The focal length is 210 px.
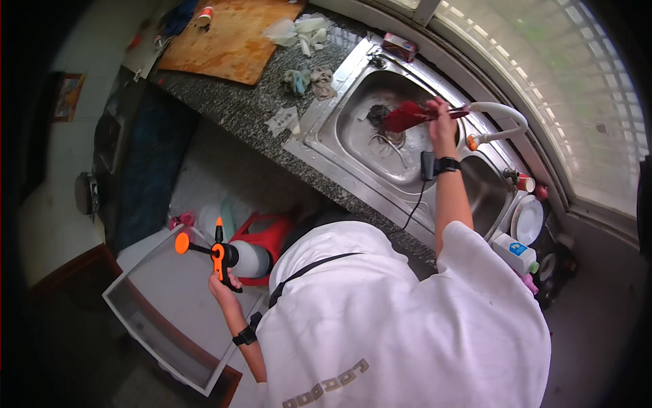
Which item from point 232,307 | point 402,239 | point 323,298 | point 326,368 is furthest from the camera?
point 402,239

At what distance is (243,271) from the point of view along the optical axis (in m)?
0.509

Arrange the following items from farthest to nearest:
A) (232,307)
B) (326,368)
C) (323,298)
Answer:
(232,307), (323,298), (326,368)

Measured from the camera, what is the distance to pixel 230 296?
398mm

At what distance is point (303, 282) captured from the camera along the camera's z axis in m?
0.348

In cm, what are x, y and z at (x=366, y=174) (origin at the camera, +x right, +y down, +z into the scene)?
(9.4, -10.7, 63.6)

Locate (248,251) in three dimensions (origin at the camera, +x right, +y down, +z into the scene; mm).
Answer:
(-242, 117, 529)

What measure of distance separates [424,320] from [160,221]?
1973mm

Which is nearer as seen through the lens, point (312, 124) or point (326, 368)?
point (326, 368)

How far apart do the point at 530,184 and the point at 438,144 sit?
1.530ft

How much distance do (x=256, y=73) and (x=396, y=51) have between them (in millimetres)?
462

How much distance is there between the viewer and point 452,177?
41.6cm

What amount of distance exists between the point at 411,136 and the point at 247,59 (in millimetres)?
690

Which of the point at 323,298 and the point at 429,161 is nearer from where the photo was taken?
the point at 323,298

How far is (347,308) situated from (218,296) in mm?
324

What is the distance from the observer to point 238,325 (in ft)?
1.269

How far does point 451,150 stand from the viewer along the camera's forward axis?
435mm

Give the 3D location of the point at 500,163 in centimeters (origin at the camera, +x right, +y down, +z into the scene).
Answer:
(60.4, -16.8, 58.1)

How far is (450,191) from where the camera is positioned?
406 mm

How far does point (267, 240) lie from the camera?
42.71 inches

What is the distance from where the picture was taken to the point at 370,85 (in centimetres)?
70.7

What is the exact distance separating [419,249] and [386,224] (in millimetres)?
156

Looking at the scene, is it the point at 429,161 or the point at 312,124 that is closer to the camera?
the point at 429,161
